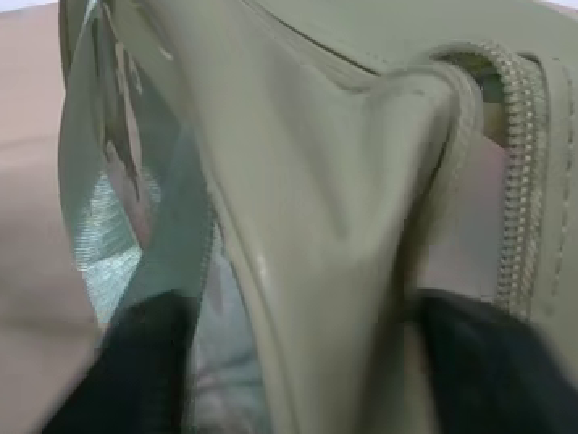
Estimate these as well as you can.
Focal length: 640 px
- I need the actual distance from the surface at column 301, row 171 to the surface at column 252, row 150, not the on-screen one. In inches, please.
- 0.3 inches
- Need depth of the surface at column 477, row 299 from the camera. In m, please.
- 0.094 meters
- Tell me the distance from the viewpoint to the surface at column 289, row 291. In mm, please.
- 79 millimeters
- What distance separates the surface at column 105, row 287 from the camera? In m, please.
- 0.210 meters
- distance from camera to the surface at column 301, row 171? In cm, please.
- 9.0 centimeters
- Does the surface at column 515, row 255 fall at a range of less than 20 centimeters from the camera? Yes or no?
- Yes
